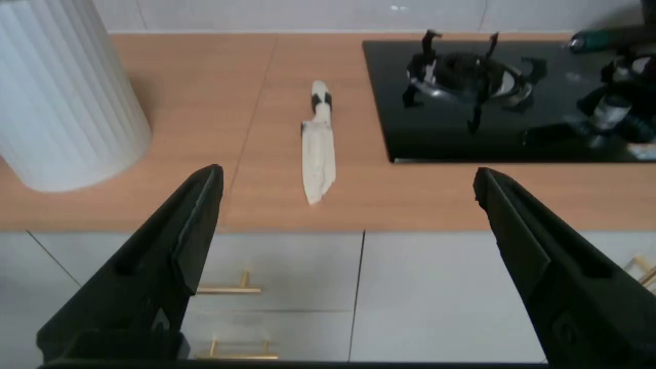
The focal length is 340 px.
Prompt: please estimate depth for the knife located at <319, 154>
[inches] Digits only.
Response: 16

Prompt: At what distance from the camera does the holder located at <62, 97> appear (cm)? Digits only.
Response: 33

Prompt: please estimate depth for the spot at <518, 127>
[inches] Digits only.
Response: 19

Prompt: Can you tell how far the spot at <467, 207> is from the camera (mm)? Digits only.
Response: 376

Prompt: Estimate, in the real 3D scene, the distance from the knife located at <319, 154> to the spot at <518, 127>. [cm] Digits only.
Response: 30

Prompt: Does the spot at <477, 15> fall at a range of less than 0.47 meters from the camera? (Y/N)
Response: N

